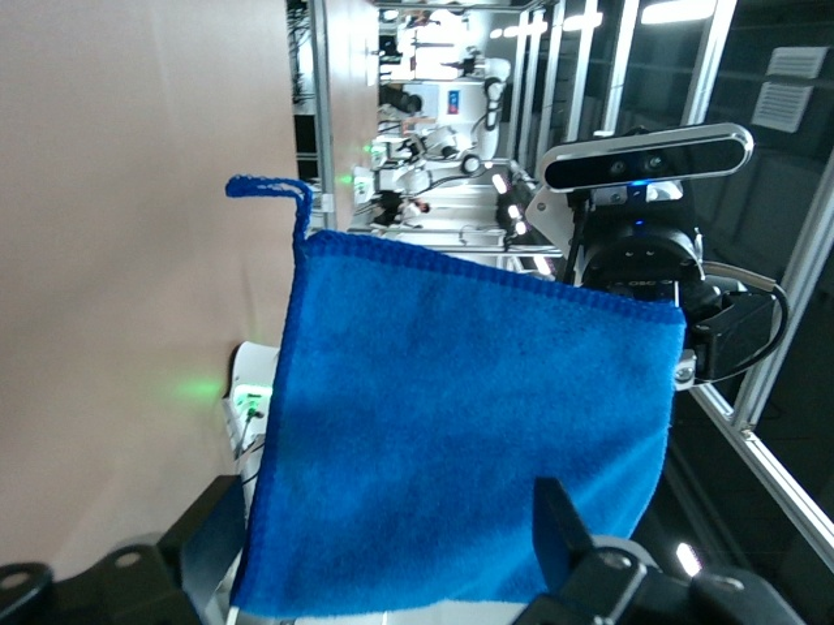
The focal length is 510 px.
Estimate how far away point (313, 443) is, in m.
0.15
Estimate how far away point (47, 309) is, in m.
0.51
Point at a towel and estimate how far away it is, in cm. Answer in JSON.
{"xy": [441, 380], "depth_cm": 16.0}
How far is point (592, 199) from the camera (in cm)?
30.6
